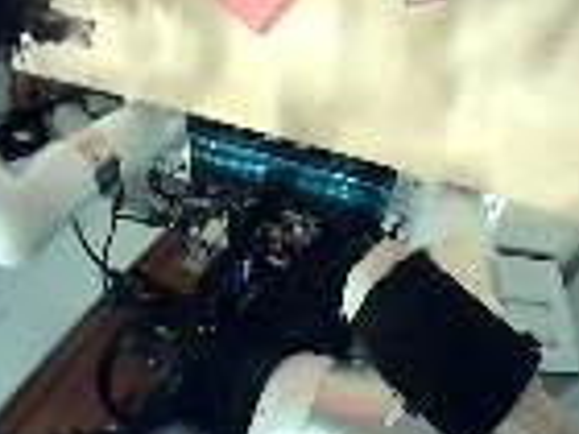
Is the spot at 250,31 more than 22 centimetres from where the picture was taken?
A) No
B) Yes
B) Yes
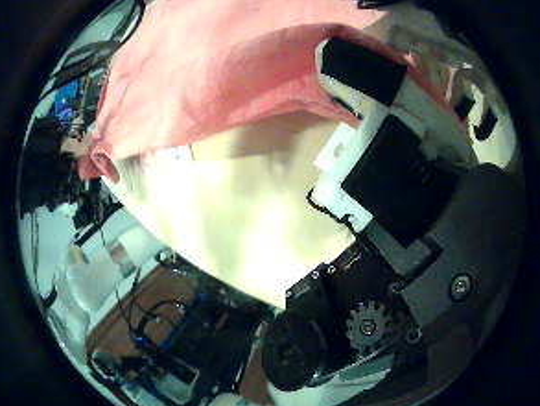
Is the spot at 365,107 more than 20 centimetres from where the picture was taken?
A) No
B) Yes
A) No
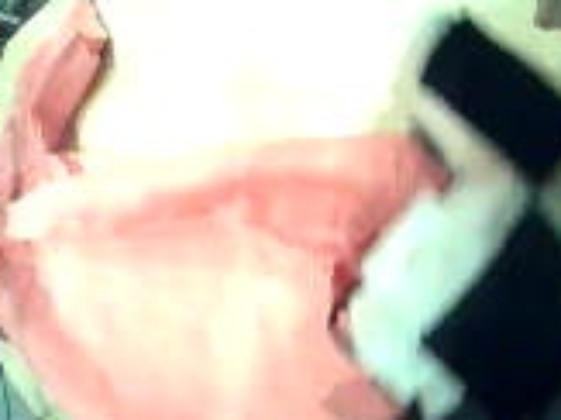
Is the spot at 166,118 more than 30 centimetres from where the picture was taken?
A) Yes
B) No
B) No
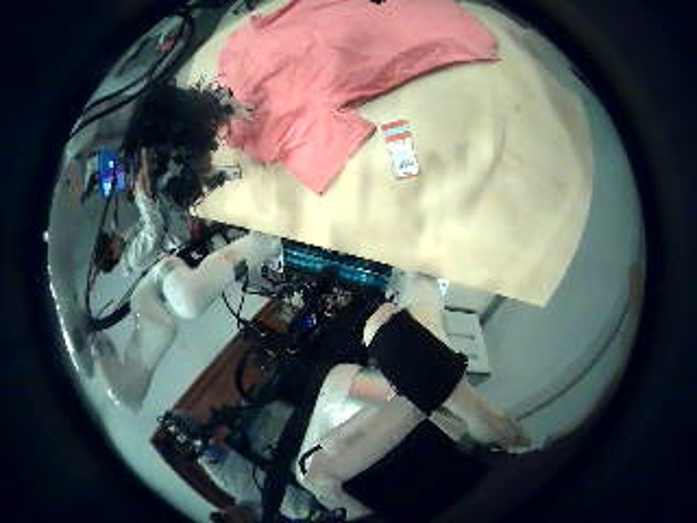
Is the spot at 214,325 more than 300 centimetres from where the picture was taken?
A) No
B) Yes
A) No
